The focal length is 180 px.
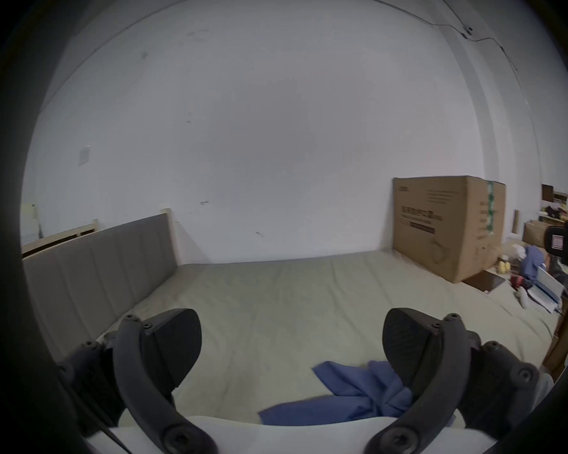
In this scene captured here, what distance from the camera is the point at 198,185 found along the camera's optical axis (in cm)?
102.0

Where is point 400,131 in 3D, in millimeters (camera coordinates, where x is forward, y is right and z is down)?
(987, 828, -685)

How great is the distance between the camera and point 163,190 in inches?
39.72

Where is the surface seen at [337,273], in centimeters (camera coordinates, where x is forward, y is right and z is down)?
(86.0, 26.5, 23.4)

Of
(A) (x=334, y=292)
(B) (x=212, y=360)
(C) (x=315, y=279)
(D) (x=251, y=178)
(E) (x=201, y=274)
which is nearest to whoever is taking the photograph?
(B) (x=212, y=360)

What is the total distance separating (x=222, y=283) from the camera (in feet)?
2.719

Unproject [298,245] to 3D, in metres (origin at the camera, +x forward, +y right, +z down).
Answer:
(1.119, 0.093, 0.119)

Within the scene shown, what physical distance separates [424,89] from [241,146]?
159.5 cm

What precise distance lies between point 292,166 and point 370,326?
0.898 metres

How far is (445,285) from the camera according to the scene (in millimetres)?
566

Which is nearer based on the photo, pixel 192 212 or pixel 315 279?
pixel 315 279

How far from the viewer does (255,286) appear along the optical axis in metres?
0.795

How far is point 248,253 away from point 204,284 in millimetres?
370

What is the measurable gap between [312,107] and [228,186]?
0.711m

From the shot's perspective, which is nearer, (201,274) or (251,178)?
(201,274)

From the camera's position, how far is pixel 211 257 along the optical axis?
111.3 centimetres

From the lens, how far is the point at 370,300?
0.598m

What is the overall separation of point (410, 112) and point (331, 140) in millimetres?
743

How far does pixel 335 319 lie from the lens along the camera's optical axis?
529 millimetres

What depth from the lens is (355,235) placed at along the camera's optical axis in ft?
3.685

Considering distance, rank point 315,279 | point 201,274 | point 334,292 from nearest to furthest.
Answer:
point 334,292 → point 315,279 → point 201,274

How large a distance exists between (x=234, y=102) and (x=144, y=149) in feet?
2.313

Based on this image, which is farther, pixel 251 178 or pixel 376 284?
pixel 251 178
